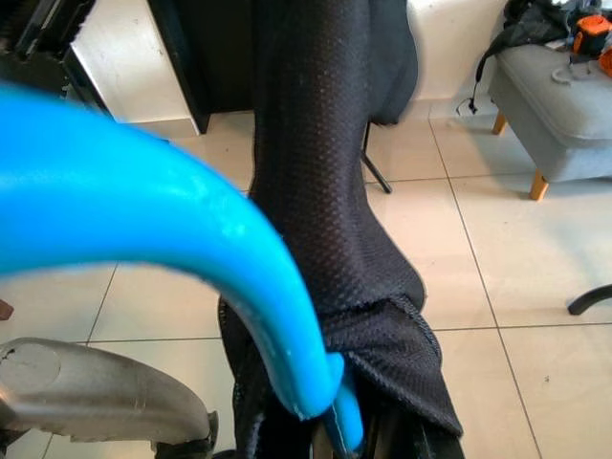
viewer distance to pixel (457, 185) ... 130 centimetres
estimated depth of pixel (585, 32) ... 103 centimetres
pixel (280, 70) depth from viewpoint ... 9 centimetres
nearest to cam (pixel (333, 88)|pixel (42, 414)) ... pixel (333, 88)
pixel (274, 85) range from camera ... 9 centimetres
